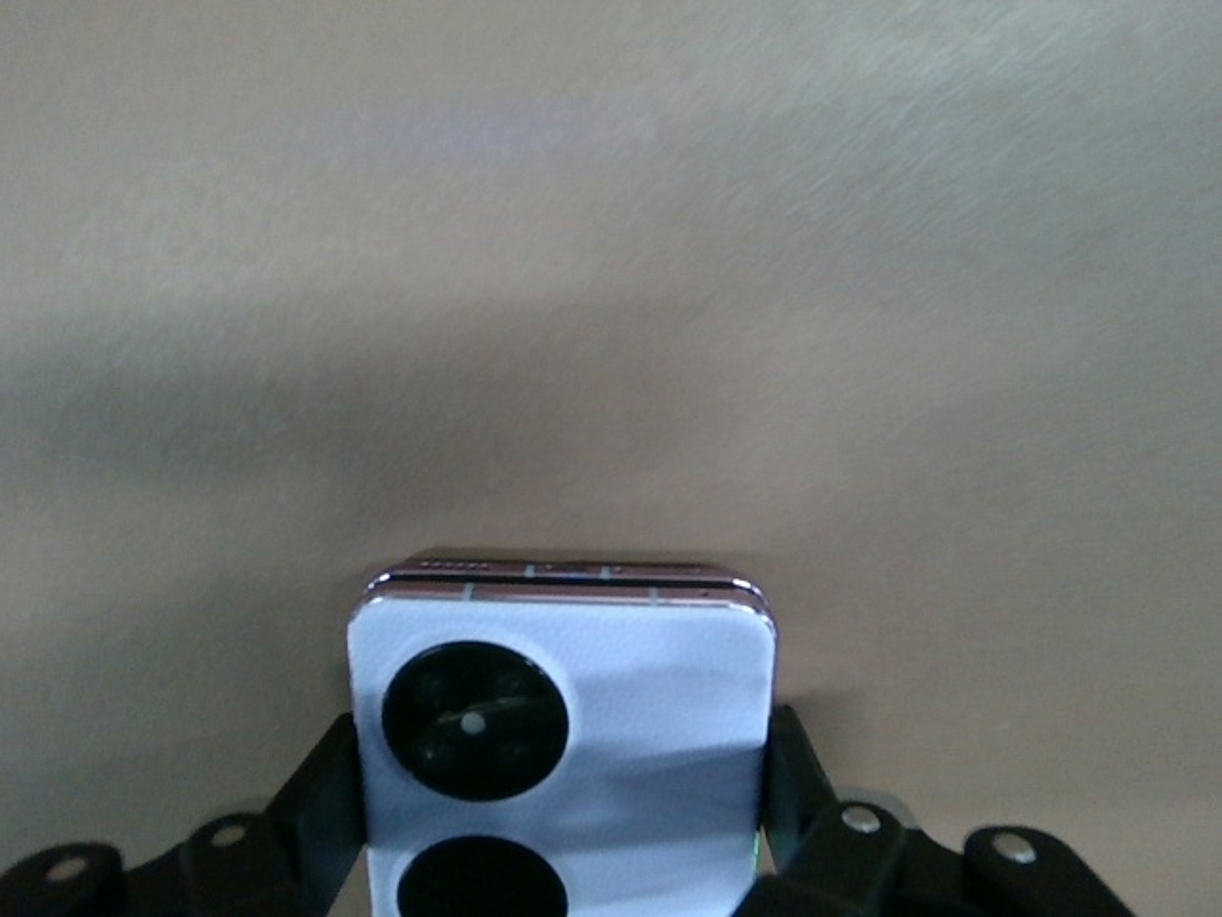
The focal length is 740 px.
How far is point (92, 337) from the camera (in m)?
0.12
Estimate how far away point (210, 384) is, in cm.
12.6
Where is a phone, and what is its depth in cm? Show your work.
Location: (562, 717)
Edge pixels: (359, 737), (764, 737)
Size in the image = 764 - 359 = 405 px
Real size: about 7.1 cm
Depth = focal length * real size / size in the image = 740 * 7.1 / 405 = 13.0 cm
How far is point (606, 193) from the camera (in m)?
0.12
